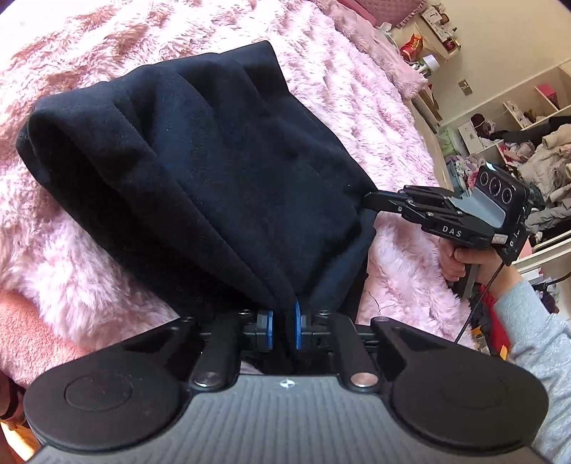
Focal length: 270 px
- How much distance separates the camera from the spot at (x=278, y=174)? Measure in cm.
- 20.0 centimetres.
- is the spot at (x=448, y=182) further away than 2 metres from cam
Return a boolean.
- False
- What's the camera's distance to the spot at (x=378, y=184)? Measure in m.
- 0.321 metres.
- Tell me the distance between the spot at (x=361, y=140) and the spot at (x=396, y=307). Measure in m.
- 0.224 metres.
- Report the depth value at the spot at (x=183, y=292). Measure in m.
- 0.130 metres.
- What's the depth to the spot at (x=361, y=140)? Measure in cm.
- 34.0 centimetres.
